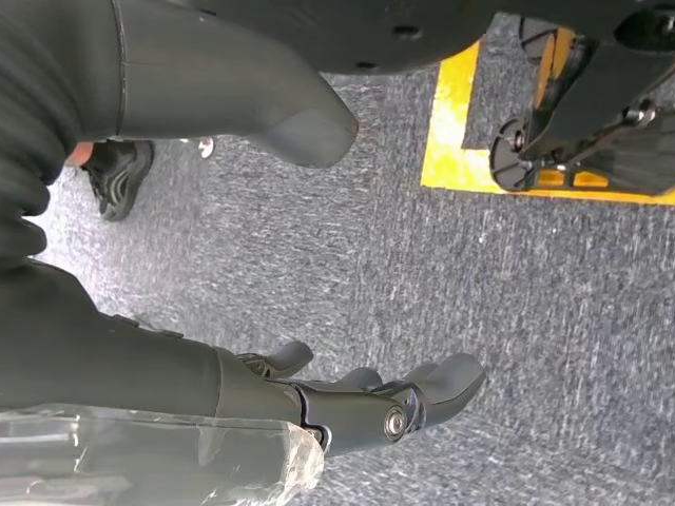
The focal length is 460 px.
Tell me the distance from the viewpoint to pixel 578,91. Answer in meters. Just the number.
Answer:
0.323
What's the z-distance of pixel 605,429 from the camera, in meters? Just the number.
Answer:
0.569
I need to know which of pixel 256,251 and pixel 386,485 is farther from the camera.
Answer:
pixel 256,251
Looking at this photo, what's the depth of pixel 594,219, in meters? Just the number.
Answer:
0.597
